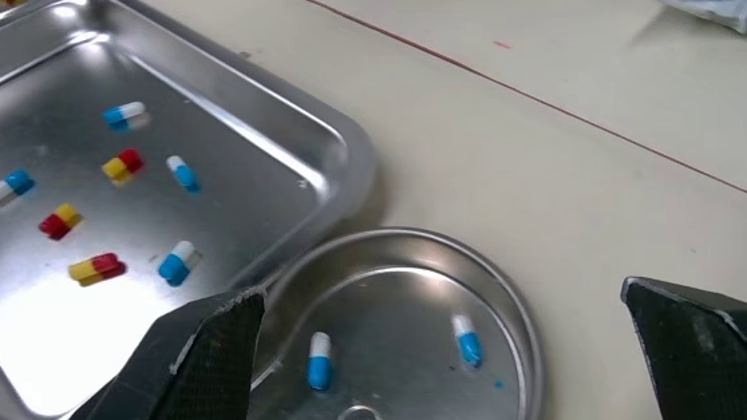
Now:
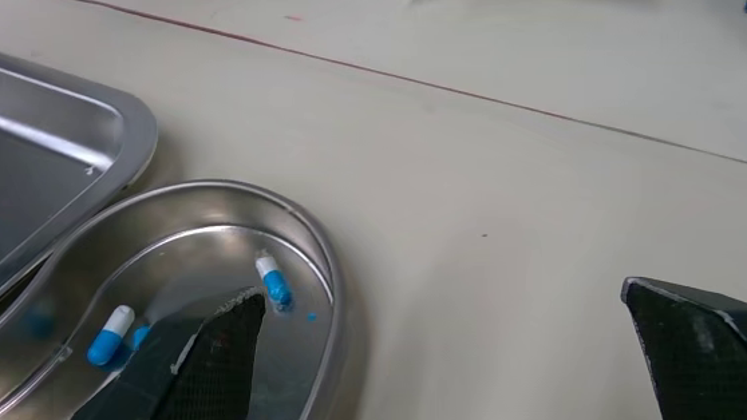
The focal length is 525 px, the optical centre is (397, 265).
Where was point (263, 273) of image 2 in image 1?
[459, 331]
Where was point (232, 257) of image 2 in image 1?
[428, 304]
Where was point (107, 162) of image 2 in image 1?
[320, 179]
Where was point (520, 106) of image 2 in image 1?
[741, 187]
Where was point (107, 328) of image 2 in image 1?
[318, 352]
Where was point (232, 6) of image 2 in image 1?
[443, 21]
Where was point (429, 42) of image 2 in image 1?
[645, 92]
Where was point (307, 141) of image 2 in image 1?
[509, 190]
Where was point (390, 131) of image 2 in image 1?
[595, 194]
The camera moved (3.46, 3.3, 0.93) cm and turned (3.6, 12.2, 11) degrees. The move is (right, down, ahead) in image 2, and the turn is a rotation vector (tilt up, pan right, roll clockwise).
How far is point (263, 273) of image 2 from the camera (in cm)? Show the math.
Same point in image 1: (459, 331)
Lens distortion: small
Corrected for the turn = (459, 331) rotated by (-3.6, -12.2, -11) degrees = (362, 362)
Disparity in x = 362 − 263 = 99 px
Pixels from centre = 362 − 397 = -35 px
Depth = (focal length × move right − pixels from centre × move ahead) / disparity = (525 × 3.46 − (-35) × 0.93) / 99 = (1816.5 − (-32.55)) / 99 = 1849.05 / 99 = 18.7 cm
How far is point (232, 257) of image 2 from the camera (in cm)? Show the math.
Same point in image 1: (428, 304)
Lens distortion: small
Corrected for the turn = (428, 304) rotated by (-3.6, -12.2, -11) degrees = (326, 342)
Disparity in x = 326 − 232 = 94 px
Pixels from centre = 326 − 397 = -71 px
Depth = (focal length × move right − pixels from centre × move ahead) / disparity = (525 × 3.46 − (-71) × 0.93) / 94 = (1816.5 − (-66.03)) / 94 = 1882.53 / 94 = 20.0 cm
